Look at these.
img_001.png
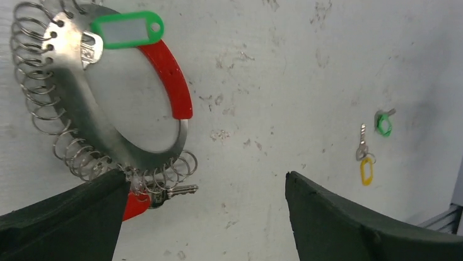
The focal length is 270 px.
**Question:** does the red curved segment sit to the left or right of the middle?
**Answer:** left

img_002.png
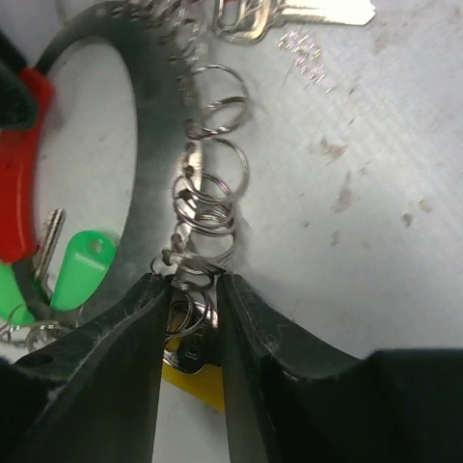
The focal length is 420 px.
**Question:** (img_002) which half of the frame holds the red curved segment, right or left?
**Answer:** left

